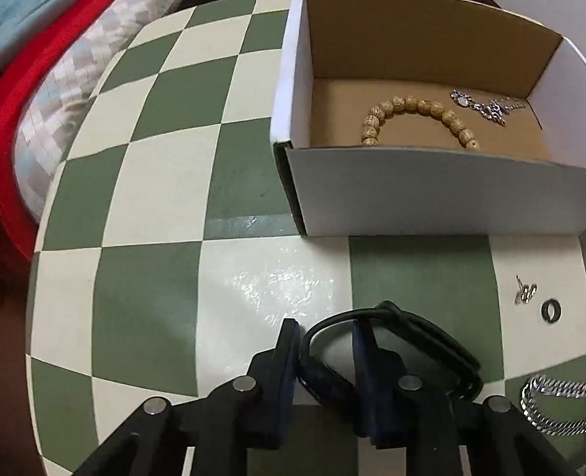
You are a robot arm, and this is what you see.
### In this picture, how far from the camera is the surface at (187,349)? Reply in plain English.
The distance from the camera to the surface at (187,349) is 5.3 in.

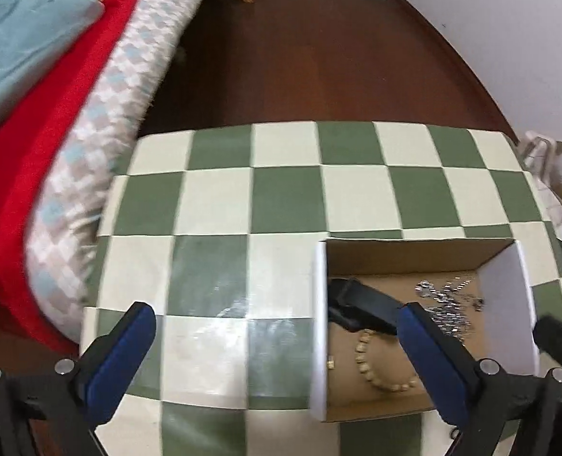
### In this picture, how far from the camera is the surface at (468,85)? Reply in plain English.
The distance from the camera to the surface at (468,85) is 42.0 in.

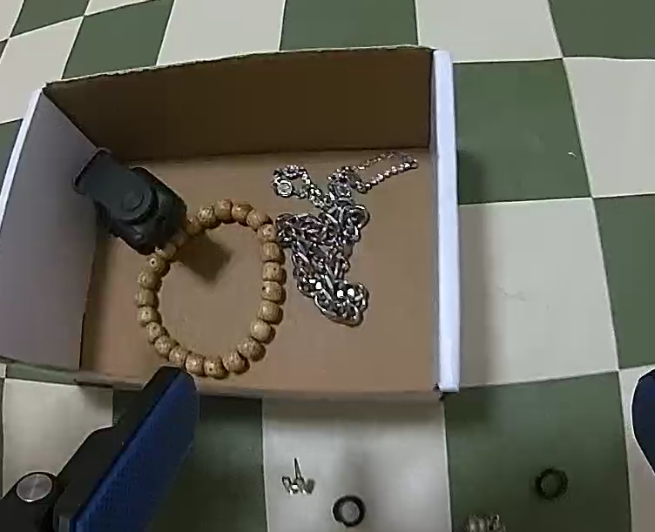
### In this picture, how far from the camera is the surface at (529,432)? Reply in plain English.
The distance from the camera to the surface at (529,432) is 8.0 in.

